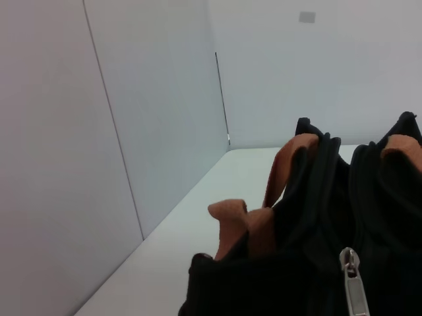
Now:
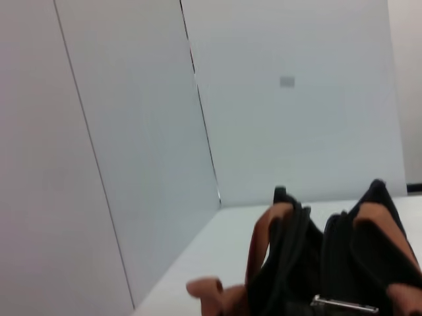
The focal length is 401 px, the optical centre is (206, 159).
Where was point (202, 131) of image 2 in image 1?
[215, 69]
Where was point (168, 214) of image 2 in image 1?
[178, 151]
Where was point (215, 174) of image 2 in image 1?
[226, 114]
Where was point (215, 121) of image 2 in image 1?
[229, 59]
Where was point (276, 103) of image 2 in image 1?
[294, 40]
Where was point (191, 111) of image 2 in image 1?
[204, 47]
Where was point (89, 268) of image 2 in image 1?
[101, 196]
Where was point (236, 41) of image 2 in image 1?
out of view
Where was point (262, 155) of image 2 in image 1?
[275, 96]
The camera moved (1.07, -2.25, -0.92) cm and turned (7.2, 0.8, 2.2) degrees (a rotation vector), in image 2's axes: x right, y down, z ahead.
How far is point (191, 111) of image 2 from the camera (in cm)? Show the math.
In image 1: (204, 47)
Lens distortion: small
Without the rotation = (204, 47) rotated by (-7.2, -0.8, -2.2) degrees = (195, 100)
Parallax in y = 100 - 111 = -11 px
Pixels from centre = 100 - 159 = -59 px
Depth = (focal length * move down - pixels from centre * move ahead) / parallax = (401 * (-2.25) - (-59) * (-0.92)) / (-11) = (-902.25 - 54.28) / (-11) = -956.53 / (-11) = 87.0 cm
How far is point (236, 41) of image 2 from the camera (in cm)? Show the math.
In image 1: out of view, so can't triangulate
Depth by eye ≈ 83.7 cm
